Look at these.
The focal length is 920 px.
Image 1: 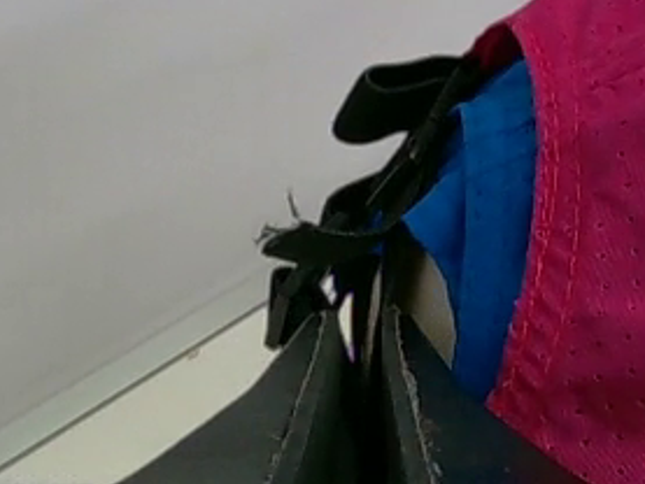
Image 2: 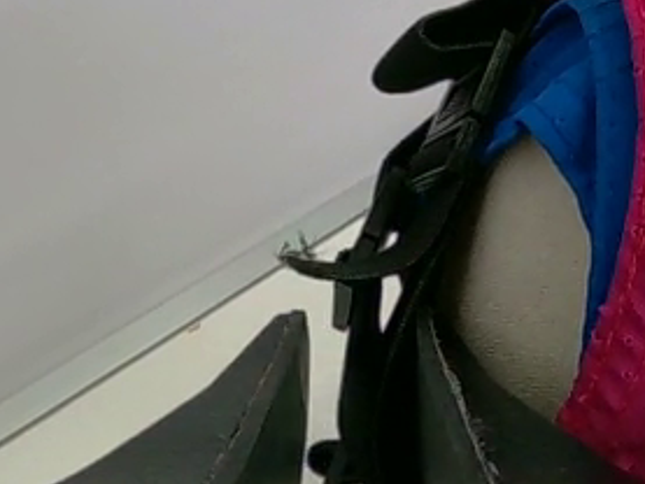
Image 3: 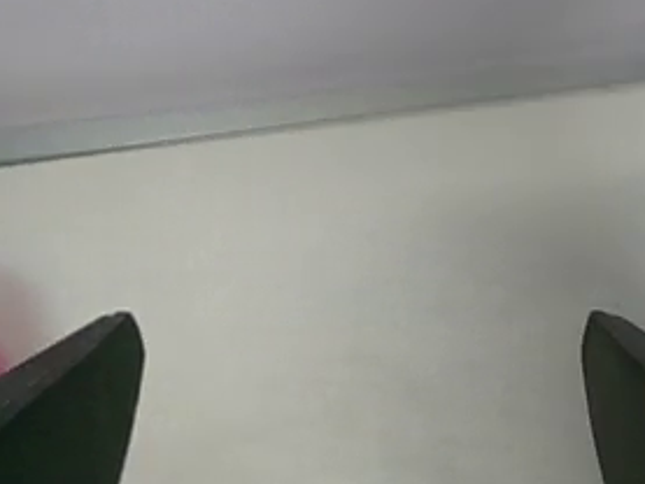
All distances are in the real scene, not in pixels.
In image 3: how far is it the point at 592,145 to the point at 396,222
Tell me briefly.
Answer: About 6.6 in apart.
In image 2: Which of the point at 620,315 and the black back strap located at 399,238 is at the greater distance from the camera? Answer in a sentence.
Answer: The more distant is the black back strap located at 399,238.
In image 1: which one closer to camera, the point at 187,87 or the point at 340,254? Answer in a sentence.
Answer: Pretty sure it's the point at 340,254.
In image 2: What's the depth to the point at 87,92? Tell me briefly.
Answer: 16.7 in.
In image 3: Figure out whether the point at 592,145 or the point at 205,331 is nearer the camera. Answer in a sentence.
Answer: The point at 205,331 is nearer.
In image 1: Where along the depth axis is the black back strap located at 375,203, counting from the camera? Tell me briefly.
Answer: Around 5.6 in.
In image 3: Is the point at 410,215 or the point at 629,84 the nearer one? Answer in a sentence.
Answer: That's the point at 410,215.
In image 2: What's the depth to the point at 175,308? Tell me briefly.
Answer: Close to 22.6 in.
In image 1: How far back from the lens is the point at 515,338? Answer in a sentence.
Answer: The point at 515,338 sits about 4.7 in away.
